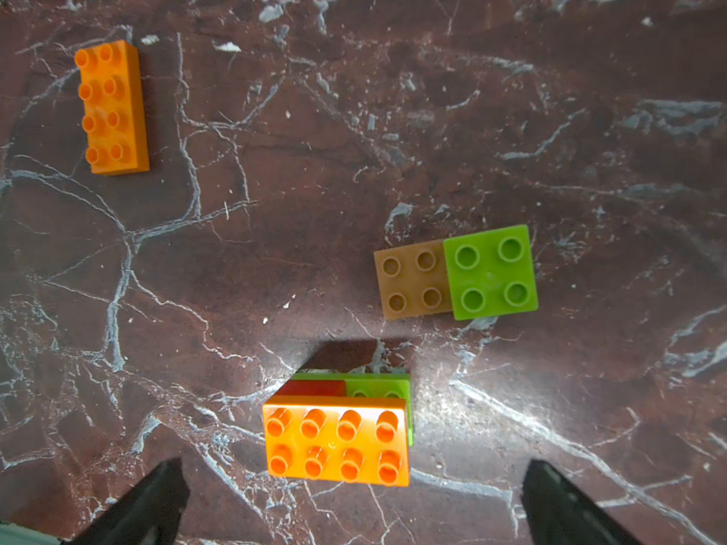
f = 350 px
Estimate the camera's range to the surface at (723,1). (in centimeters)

Roughly 14.5 centimeters from the viewpoint.

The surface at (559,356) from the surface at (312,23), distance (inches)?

Somewhere around 7.6 inches.

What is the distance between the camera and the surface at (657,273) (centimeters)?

About 15.6 centimeters from the camera.

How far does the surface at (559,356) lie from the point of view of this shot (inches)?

I'd estimate 6.6 inches.

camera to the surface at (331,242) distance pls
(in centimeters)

18.3 centimeters, roughly.

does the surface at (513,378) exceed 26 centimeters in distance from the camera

no

